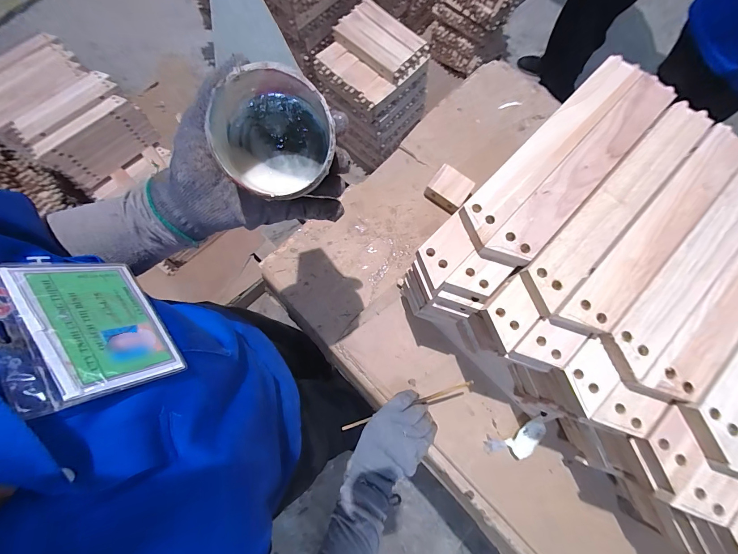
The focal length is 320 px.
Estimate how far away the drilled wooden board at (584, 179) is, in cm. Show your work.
Edge pixels: (663, 85), (499, 261)
True span ≈ 26.2 cm
Span in the image = √((663 - 499)² + (261 - 85)²) = 241 px
Depth = focal length × true span / span in the image = 320 × 26.2 / 241 = 34.8 cm
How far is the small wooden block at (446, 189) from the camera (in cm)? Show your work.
Edge pixels: (432, 177), (465, 200)
True span ≈ 6.8 cm
Span in the image = √((465 - 432)² + (200 - 177)²) = 40 px
Depth = focal length × true span / span in the image = 320 × 6.8 / 40 = 54.4 cm
